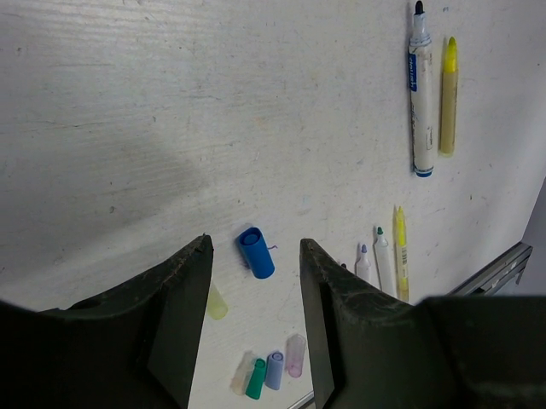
[INFO] the blue pen cap at (251, 242) along-axis offset from fingertips: 2.9 cm.
[INFO] the yellow pen at (450, 83) forward distance from tips along the approach axis: 17.0 cm.
[INFO] lateral correction for the yellow pen at (450, 83): Right.
[INFO] fingertip-to-blue pen cap at (251, 242) lateral offset: 0.4 cm to the left.
